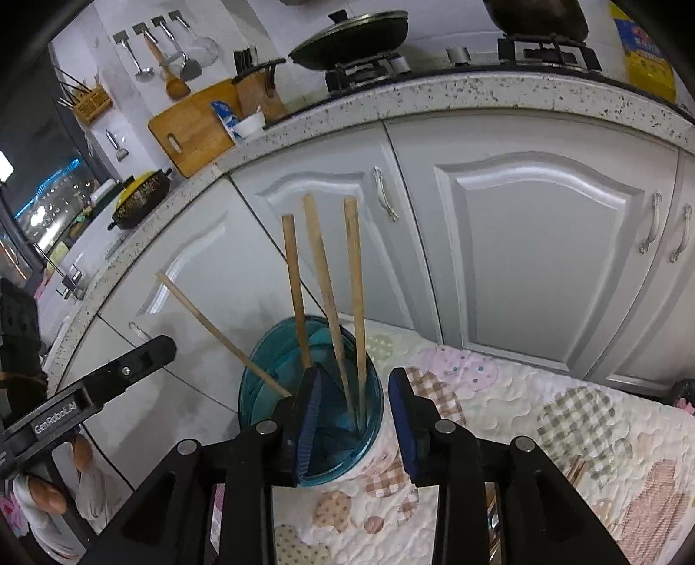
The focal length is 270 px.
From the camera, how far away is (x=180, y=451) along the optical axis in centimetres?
6.5

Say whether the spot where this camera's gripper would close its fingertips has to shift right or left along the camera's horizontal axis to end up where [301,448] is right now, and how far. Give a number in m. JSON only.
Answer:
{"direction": "left", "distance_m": 0.017}

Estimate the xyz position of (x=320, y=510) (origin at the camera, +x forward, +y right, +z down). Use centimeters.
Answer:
(22.2, -3.1, 21.3)

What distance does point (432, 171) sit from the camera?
345mm

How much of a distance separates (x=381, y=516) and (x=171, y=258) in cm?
62.0

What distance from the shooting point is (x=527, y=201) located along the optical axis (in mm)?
294

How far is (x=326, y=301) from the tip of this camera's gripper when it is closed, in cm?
6.6

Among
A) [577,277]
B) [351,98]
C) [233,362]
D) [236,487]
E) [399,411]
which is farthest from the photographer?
[233,362]

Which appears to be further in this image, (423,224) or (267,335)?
(423,224)

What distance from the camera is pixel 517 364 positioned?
0.246 m

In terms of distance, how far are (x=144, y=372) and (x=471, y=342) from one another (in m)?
0.701

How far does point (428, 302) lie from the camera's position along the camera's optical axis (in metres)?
0.617

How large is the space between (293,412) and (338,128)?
40.8 cm

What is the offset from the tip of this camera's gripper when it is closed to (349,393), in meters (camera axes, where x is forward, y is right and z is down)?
(0.083, -0.002, 0.033)

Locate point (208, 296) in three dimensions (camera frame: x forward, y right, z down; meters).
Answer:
(0.607, -0.357, -0.030)

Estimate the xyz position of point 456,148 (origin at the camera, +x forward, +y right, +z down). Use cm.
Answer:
(29.4, 14.4, -21.6)

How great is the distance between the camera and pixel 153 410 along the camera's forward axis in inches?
20.01

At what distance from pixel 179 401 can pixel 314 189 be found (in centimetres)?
61.5

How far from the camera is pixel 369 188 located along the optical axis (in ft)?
1.406

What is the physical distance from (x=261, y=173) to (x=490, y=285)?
53.3 centimetres

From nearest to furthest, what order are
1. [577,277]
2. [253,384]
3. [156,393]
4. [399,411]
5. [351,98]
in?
[399,411], [253,384], [351,98], [577,277], [156,393]

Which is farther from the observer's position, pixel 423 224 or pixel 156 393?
pixel 156 393

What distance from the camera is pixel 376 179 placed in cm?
39.4

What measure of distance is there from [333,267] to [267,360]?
50.9 cm

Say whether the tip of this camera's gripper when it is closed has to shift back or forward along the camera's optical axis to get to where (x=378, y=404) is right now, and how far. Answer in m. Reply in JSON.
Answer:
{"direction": "forward", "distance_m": 0.035}

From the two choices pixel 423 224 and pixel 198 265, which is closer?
pixel 423 224

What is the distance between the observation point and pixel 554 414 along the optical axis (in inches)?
7.58
